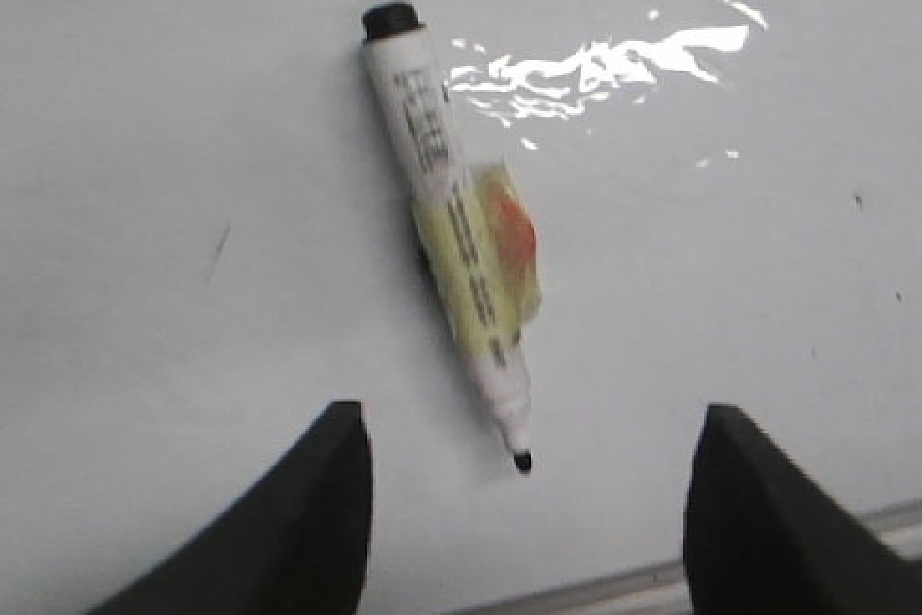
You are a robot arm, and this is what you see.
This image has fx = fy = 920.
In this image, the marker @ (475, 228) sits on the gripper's left.
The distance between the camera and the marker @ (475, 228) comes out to 22.2 cm.
